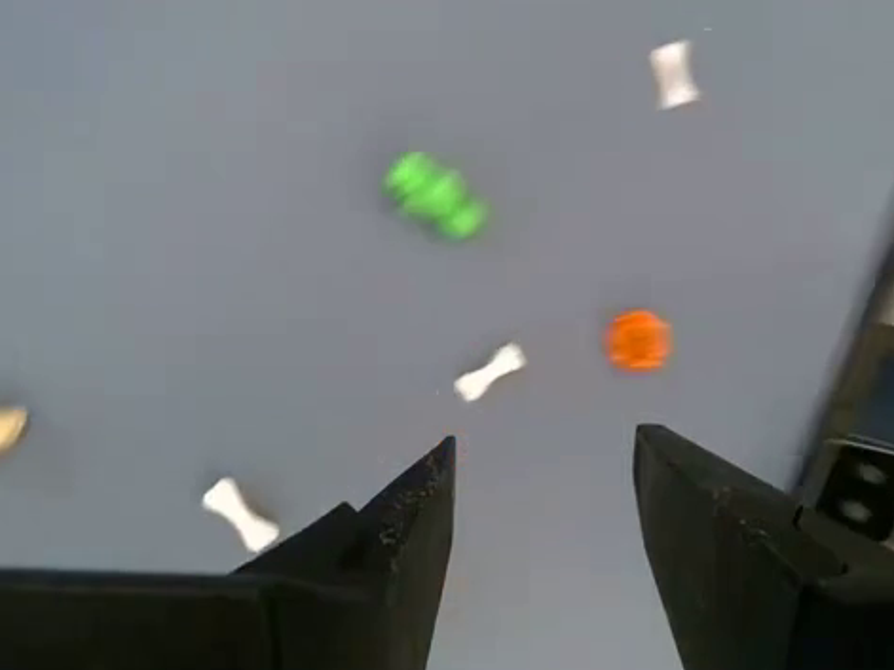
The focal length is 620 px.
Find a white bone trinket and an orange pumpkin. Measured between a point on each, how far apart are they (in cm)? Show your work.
White bone trinket: pixel (488, 372), depth ≈ 21.9 cm
Orange pumpkin: pixel (638, 338), depth ≈ 24.8 cm
Gap in the image plane ≈ 6.2 cm
Depth gap = 24.8 - 21.9 = 2.9 cm
Straight-line distance = sqrt(gap in the image plane^2 + depth gap^2) = sqrt(6.2^2 + 2.9^2) = 6.8 cm
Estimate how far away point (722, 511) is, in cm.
7.4
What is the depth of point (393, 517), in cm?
7.0
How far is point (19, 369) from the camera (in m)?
0.163
